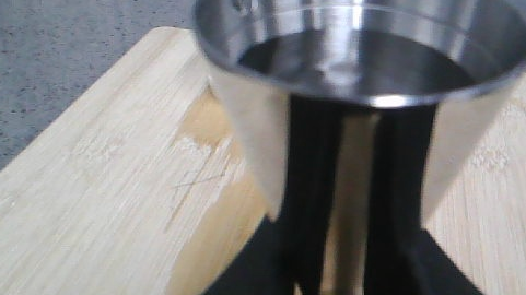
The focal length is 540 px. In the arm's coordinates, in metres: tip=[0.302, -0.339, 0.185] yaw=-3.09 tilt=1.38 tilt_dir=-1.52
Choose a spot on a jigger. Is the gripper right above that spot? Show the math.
Jigger: at (361, 70)
Going straight down, the gripper lands at: (340, 242)
Gap right in the image: about 0.003 m
Gap up in the image: about 0.006 m
Image right, in the arm's axes = (cos(yaw), sin(yaw)) = (cos(-3.09), sin(-3.09)) = (-0.999, -0.052)
Image up, in the arm's axes = (-sin(yaw), cos(yaw)) = (0.052, -0.999)
Move = gap right * image right + gap up * image up = 0.003 * (-0.999, -0.052) + 0.006 * (0.052, -0.999) = (-0.003, -0.006) m
New position = tip + move = (0.302, -0.339) + (-0.003, -0.006) = (0.299, -0.345) m
Length of the move = sqrt((-0.003)^2 + (-0.006)^2) = 0.007 m
Lined up (within 0.02 m)? 0.007 < 0.02, so yes
